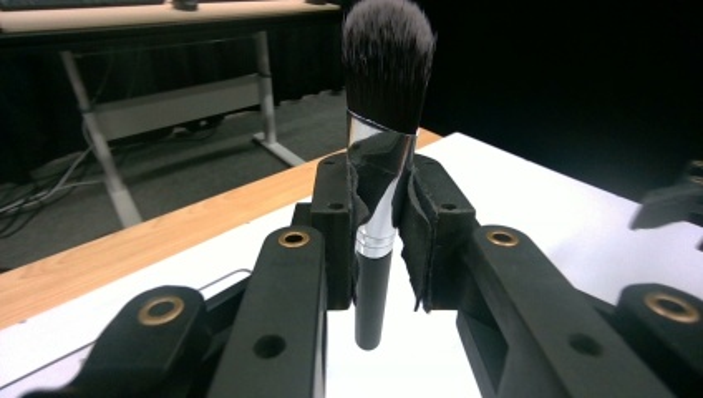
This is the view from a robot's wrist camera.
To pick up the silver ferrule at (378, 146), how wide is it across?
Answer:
The real width of the silver ferrule at (378, 146) is roughly 1.4 cm.
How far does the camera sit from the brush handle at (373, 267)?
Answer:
The brush handle at (373, 267) sits 11.0 cm from the camera.
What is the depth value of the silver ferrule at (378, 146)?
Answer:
The silver ferrule at (378, 146) sits 8.8 cm from the camera.
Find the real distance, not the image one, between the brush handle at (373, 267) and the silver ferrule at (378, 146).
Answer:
A straight line from the brush handle at (373, 267) to the silver ferrule at (378, 146) would be 4.0 cm long.
